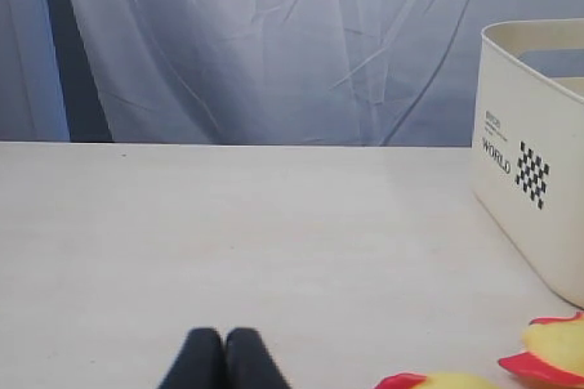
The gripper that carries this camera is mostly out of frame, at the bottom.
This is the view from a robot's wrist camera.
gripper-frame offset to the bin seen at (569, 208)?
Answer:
Move 222 mm right, 75 mm down and 282 mm forward.
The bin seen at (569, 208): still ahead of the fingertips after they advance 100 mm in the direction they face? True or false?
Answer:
True.
